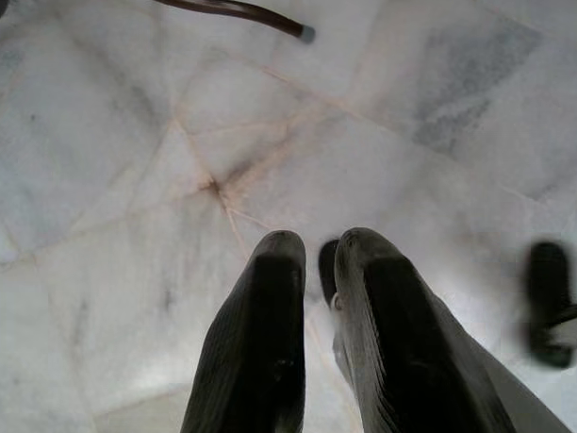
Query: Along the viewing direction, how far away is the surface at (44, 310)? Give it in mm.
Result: roughly 702 millimetres
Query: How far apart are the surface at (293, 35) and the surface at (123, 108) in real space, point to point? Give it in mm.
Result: roughly 335 millimetres
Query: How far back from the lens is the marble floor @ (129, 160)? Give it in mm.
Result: roughly 691 millimetres
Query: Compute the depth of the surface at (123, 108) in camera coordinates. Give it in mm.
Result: roughly 701 millimetres
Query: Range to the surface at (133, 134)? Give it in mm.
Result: roughly 694 millimetres
